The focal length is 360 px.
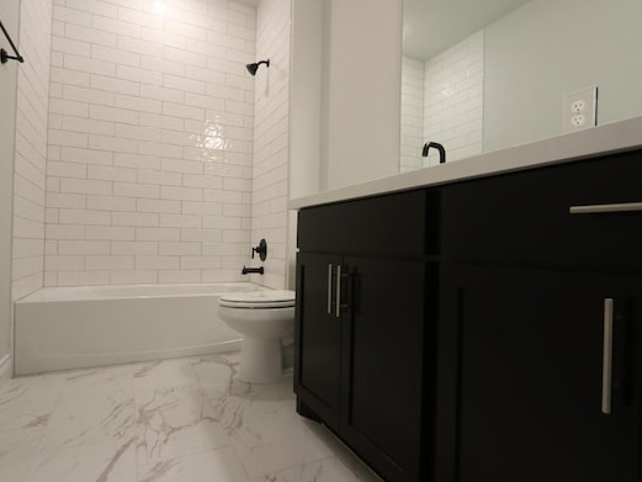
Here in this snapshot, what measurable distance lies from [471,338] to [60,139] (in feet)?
9.49

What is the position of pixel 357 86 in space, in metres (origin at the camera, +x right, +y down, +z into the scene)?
(0.23, -0.95, 2.27)

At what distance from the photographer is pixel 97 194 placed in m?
2.61

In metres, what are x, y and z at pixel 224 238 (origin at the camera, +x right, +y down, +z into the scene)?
(-0.80, -0.02, 2.99)

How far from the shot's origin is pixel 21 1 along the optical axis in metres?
1.91

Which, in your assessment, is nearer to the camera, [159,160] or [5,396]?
[5,396]

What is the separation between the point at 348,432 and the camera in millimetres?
1163

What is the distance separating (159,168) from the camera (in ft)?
9.16

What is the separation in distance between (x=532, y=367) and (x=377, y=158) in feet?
5.98

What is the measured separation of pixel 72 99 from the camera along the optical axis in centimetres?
254

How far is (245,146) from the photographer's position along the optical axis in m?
3.06

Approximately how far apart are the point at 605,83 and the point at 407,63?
4.67 ft

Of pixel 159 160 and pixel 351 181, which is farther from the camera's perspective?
pixel 159 160

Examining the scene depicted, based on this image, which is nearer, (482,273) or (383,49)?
(482,273)

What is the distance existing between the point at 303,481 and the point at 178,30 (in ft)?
10.3

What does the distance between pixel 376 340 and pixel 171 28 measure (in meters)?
2.96

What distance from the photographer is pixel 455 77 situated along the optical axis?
115 inches

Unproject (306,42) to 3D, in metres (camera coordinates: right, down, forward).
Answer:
(-0.09, -1.24, 2.29)

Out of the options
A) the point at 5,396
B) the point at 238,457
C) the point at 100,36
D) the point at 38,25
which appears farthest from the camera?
the point at 100,36

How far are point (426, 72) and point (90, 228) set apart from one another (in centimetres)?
291

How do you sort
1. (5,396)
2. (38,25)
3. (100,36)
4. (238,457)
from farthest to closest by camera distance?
(100,36) → (38,25) → (5,396) → (238,457)

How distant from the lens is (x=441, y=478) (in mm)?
822

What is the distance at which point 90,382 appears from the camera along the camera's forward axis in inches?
72.5
